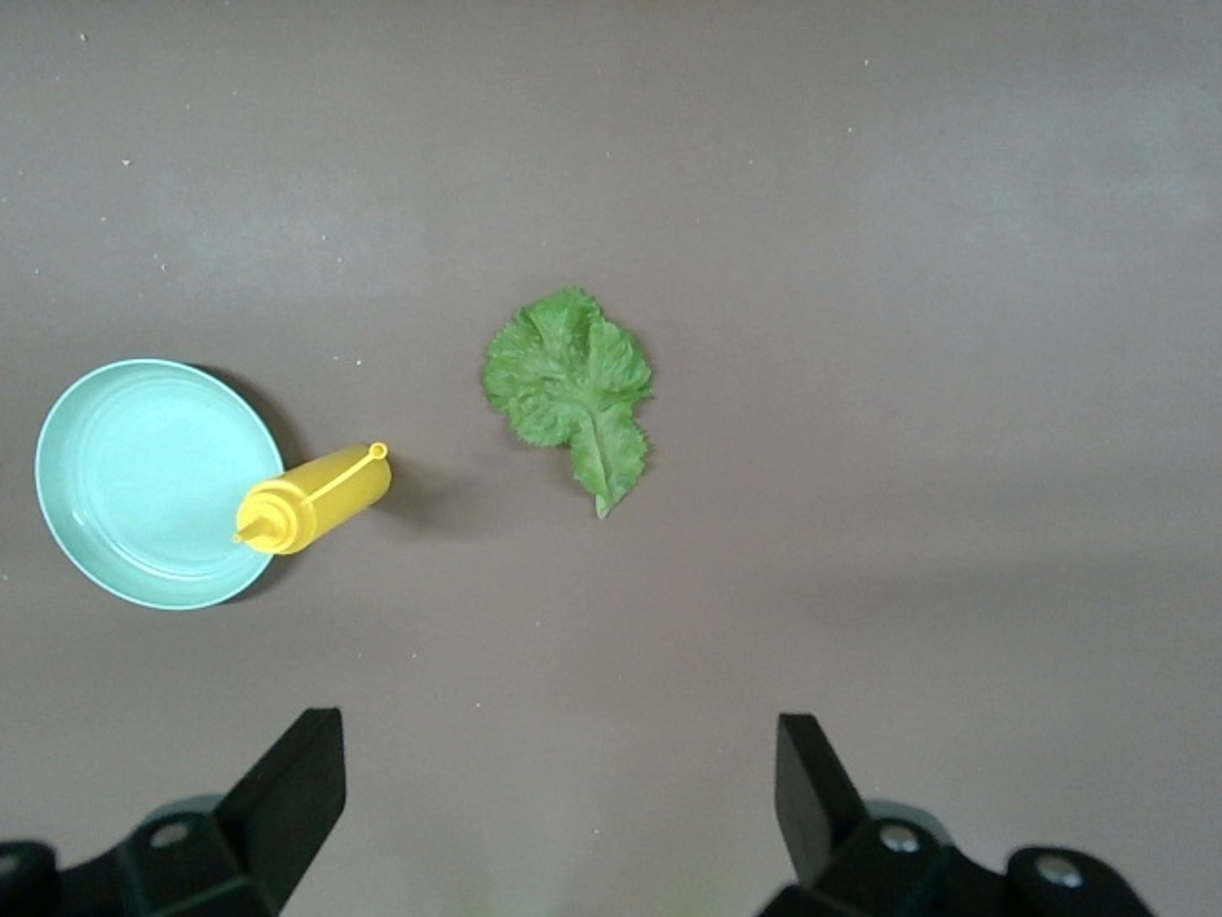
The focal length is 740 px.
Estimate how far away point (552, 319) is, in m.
0.542
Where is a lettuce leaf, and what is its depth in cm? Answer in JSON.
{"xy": [566, 373], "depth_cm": 54.8}
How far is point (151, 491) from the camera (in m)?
0.587
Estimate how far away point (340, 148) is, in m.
0.539
